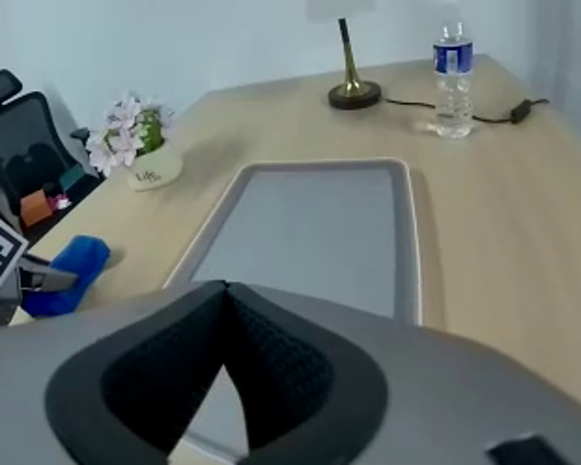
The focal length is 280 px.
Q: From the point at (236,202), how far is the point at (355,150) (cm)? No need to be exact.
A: 24 centimeters
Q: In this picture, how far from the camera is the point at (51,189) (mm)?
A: 1241 millimeters
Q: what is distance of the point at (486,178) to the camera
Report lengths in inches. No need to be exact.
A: 15 inches
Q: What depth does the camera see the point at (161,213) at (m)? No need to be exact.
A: 0.47 meters
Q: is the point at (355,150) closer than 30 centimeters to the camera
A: no
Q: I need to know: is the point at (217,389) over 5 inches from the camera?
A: yes
